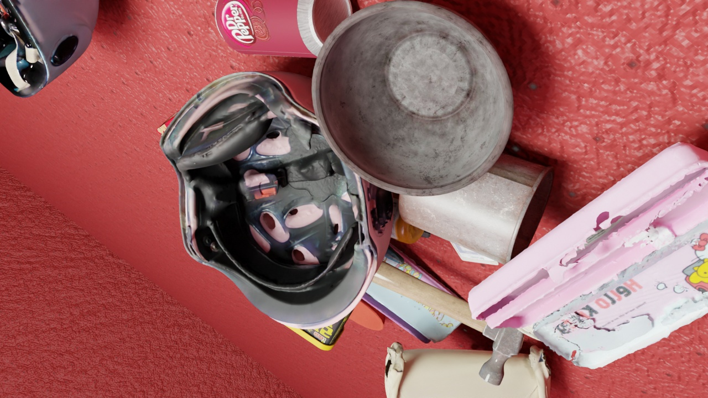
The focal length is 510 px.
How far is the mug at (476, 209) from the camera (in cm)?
45.2
